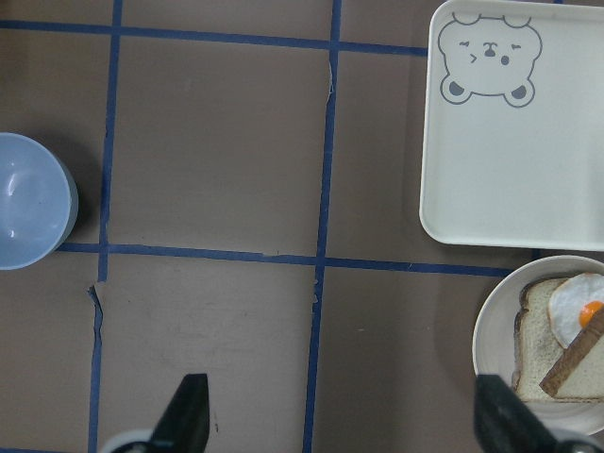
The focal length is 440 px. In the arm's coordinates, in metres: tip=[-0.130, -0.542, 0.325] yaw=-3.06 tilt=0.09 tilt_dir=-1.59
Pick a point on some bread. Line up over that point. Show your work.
Bread: pixel (538, 351)
Spot straight below the gripper: (313, 274)
Gap right in the image ~ 0.242 m
Gap up in the image ~ -0.086 m
Image right, in the arm's axes = (cos(yaw), sin(yaw)) = (cos(-3.06), sin(-3.06)) = (-0.997, -0.082)
Image up, in the arm's axes = (-sin(yaw), cos(yaw)) = (0.082, -0.997)
Move = gap right * image right + gap up * image up = 0.242 * (-0.997, -0.082) + (-0.086) * (0.082, -0.997) = (-0.248, 0.066) m
New position = tip + move = (-0.130, -0.542) + (-0.248, 0.066) = (-0.378, -0.476) m
Distance to move = sqrt((-0.248)**2 + 0.066**2) = 0.257 m
Lined up before the move (within 0.02 m)? 0.257 >= 0.02, so no
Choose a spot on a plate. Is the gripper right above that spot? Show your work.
Plate: pixel (494, 329)
Spot straight below the gripper: (313, 274)
Gap right in the image ~ 0.199 m
Gap up in the image ~ -0.064 m
Image right, in the arm's axes = (cos(yaw), sin(yaw)) = (cos(-3.06), sin(-3.06)) = (-0.997, -0.082)
Image up, in the arm's axes = (-sin(yaw), cos(yaw)) = (0.082, -0.997)
Move = gap right * image right + gap up * image up = 0.199 * (-0.997, -0.082) + (-0.064) * (0.082, -0.997) = (-0.204, 0.047) m
New position = tip + move = (-0.130, -0.542) + (-0.204, 0.047) = (-0.334, -0.495) m
Distance to move = sqrt((-0.204)**2 + 0.047**2) = 0.209 m
Lined up (within 0.02 m)? 0.209 >= 0.02, so no
